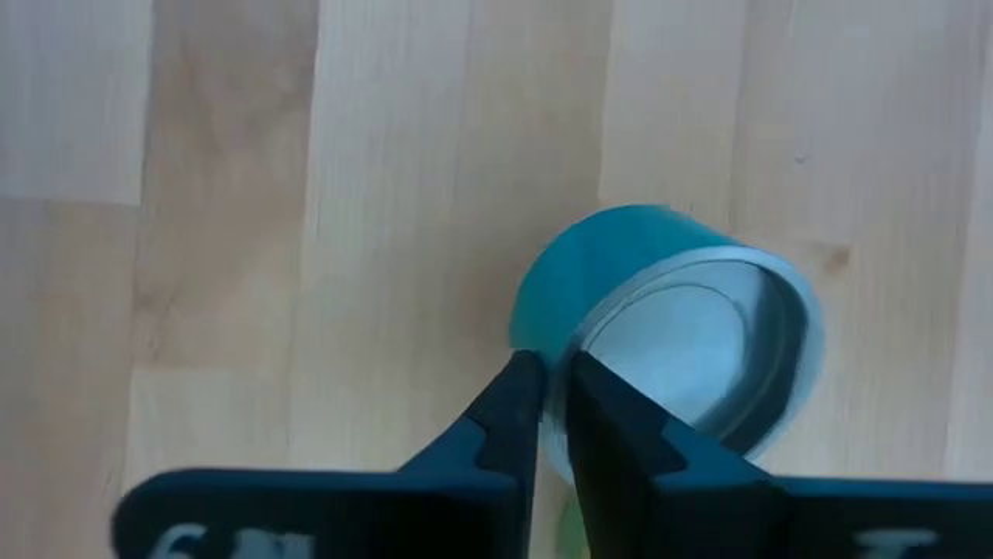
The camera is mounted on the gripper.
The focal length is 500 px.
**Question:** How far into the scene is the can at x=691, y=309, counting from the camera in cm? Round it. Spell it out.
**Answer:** twelve centimetres

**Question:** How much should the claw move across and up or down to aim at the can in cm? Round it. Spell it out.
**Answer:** right by four centimetres, up by one centimetre

